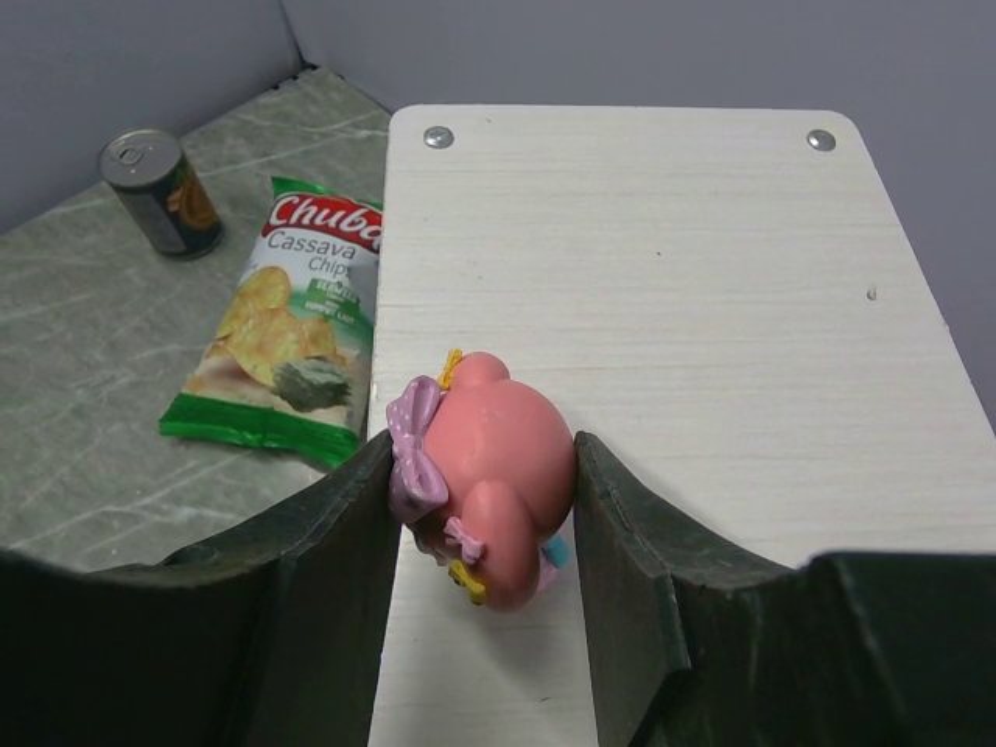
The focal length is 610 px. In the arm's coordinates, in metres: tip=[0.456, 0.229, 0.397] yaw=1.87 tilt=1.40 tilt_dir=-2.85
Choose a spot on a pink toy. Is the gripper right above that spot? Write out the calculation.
Pink toy: pixel (483, 478)
Spot straight below the gripper: (487, 446)
Offset right in the picture: about -0.001 m
Offset up in the picture: about -0.016 m
Picture right, in the arm's axes = (cos(yaw), sin(yaw)) = (cos(1.87), sin(1.87)) = (-0.295, 0.956)
Picture up, in the arm's axes = (-sin(yaw), cos(yaw)) = (-0.956, -0.295)
Move = offset right * picture right + offset up * picture up = -0.001 * (-0.295, 0.956) + (-0.016) * (-0.956, -0.295) = (0.016, 0.004) m
New position = tip + move = (0.456, 0.229) + (0.016, 0.004) = (0.472, 0.233) m
Distance to move = sqrt(0.016^2 + 0.004^2) = 0.016 m
Lined up (within 0.02 m)? 0.016 < 0.02, so yes
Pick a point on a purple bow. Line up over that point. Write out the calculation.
Purple bow: pixel (420, 490)
Spot straight below the gripper: (487, 446)
Offset right in the picture: about -0.013 m
Offset up in the picture: about -0.019 m
Picture right, in the arm's axes = (cos(yaw), sin(yaw)) = (cos(1.87), sin(1.87)) = (-0.295, 0.956)
Picture up, in the arm's axes = (-sin(yaw), cos(yaw)) = (-0.956, -0.295)
Move = offset right * picture right + offset up * picture up = -0.013 * (-0.295, 0.956) + (-0.019) * (-0.956, -0.295) = (0.022, -0.007) m
New position = tip + move = (0.456, 0.229) + (0.022, -0.007) = (0.478, 0.222) m
Distance to move = sqrt(0.022^2 + (-0.007)^2) = 0.023 m
Lined up to begin with (within 0.02 m)? 0.023 >= 0.02, so no
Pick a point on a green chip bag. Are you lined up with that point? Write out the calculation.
Green chip bag: pixel (282, 374)
Spot straight below the gripper: (487, 446)
Offset right in the picture: about -0.168 m
Offset up in the picture: about 0.186 m
Picture right, in the arm's axes = (cos(yaw), sin(yaw)) = (cos(1.87), sin(1.87)) = (-0.295, 0.956)
Picture up, in the arm's axes = (-sin(yaw), cos(yaw)) = (-0.956, -0.295)
Move = offset right * picture right + offset up * picture up = -0.168 * (-0.295, 0.956) + 0.186 * (-0.956, -0.295) = (-0.128, -0.215) m
New position = tip + move = (0.456, 0.229) + (-0.128, -0.215) = (0.328, 0.014) m
Distance to move = sqrt((-0.128)^2 + (-0.215)^2) = 0.250 m
Lined up (within 0.02 m)? 0.250 >= 0.02, so no
